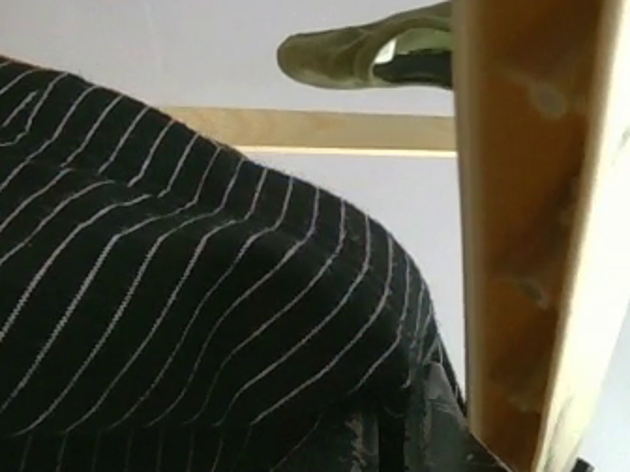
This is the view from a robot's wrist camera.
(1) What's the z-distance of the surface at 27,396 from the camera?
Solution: That's 11.0 centimeters.
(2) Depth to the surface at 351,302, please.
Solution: The surface at 351,302 sits about 12.0 centimeters away.
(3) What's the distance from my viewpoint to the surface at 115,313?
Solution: Approximately 11.4 centimeters.
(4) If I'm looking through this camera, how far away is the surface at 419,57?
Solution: 29.4 centimeters.
